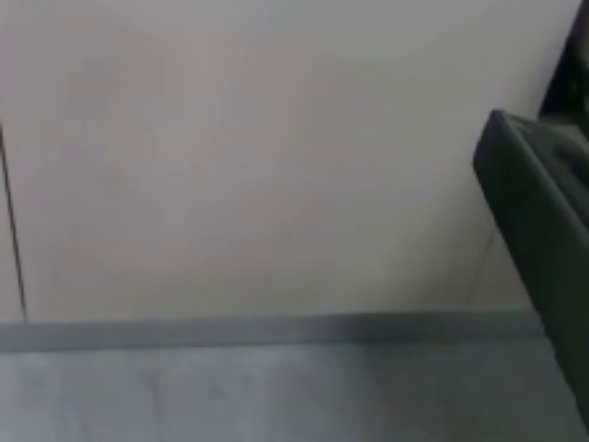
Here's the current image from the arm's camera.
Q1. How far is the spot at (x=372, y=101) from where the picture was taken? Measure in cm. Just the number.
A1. 63.7

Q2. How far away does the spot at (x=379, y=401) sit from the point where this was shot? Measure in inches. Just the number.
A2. 34.0

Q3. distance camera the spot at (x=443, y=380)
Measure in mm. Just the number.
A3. 893

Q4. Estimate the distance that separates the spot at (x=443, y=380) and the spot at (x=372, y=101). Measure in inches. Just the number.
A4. 14.2

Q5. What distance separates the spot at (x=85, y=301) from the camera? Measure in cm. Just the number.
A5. 73.0

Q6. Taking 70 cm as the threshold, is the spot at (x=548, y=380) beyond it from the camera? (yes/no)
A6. yes

